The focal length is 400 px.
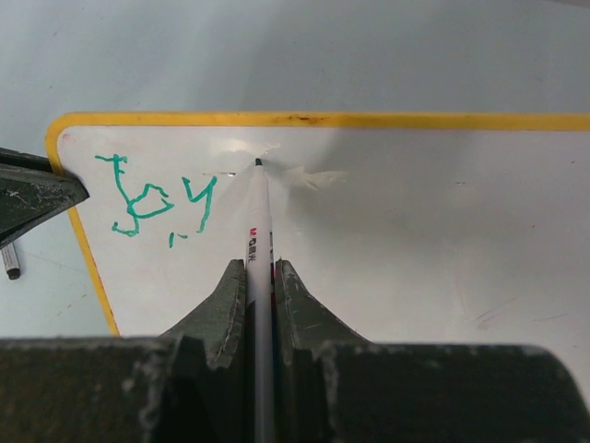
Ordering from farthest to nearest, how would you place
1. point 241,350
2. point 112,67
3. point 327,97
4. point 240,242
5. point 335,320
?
point 112,67 > point 327,97 > point 240,242 > point 335,320 > point 241,350

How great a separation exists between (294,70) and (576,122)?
27.6 centimetres

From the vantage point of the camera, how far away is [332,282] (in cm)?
20.7

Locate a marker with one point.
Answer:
(258, 221)

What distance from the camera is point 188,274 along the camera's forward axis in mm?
221

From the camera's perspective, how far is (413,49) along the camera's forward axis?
1.246ft

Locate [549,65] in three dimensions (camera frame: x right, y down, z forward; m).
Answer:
(0.222, -0.137, 0.361)

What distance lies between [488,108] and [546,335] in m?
0.220

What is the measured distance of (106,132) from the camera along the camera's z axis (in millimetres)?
182

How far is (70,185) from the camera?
0.193 meters

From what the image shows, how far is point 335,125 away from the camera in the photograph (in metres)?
0.165

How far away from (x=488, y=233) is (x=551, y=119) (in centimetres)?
5.1

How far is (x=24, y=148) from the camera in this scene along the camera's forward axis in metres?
0.387

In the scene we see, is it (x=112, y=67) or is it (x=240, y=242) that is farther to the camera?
(x=112, y=67)

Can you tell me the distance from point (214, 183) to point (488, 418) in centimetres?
16.9

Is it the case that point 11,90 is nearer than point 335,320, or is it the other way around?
point 335,320

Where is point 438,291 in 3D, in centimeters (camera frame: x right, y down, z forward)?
(7.0, 3.4, 19.9)

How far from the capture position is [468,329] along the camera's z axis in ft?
0.682
